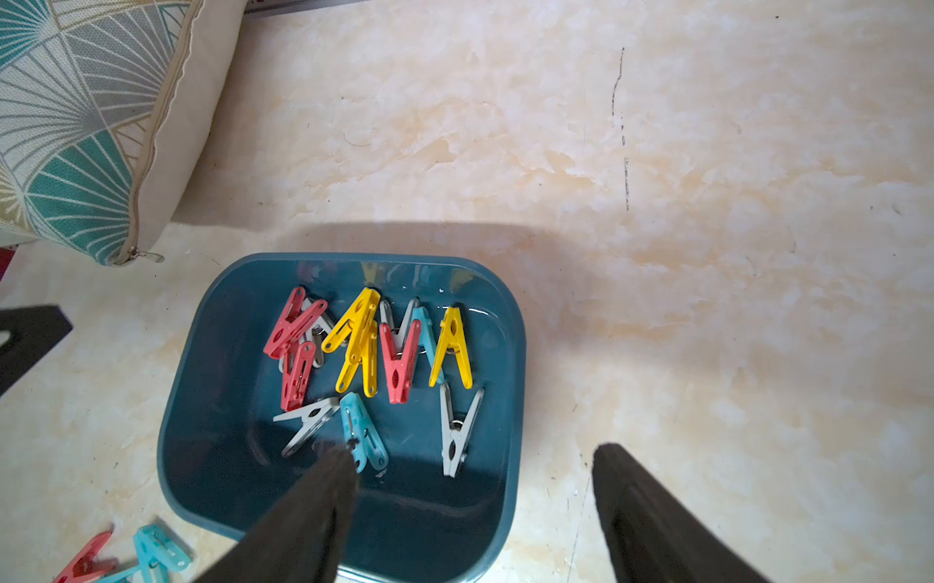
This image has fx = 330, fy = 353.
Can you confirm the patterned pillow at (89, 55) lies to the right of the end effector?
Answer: no
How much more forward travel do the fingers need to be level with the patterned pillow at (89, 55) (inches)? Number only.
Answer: 9.4
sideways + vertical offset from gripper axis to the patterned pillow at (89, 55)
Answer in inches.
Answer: left: 11.8 / up: 4.9
